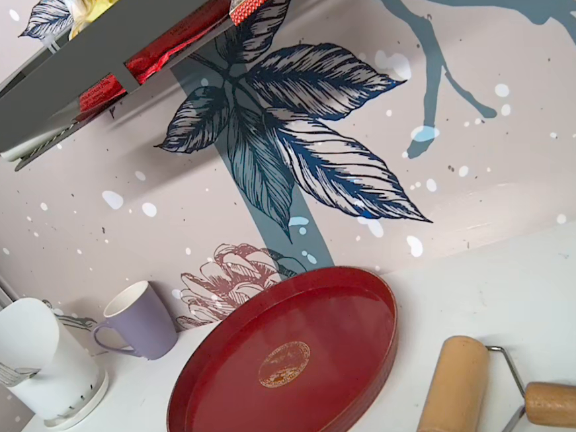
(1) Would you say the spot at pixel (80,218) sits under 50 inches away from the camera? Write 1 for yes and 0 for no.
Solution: 1
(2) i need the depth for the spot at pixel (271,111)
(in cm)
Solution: Roughly 57.4 centimetres from the viewpoint.
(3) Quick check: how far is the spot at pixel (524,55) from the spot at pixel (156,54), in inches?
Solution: About 14.4 inches apart.
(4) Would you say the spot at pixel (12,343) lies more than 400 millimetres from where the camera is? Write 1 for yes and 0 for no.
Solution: 1
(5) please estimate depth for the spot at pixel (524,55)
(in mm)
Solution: Depth: 483 millimetres.
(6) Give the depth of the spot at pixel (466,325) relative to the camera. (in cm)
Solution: It's about 44.5 centimetres away.
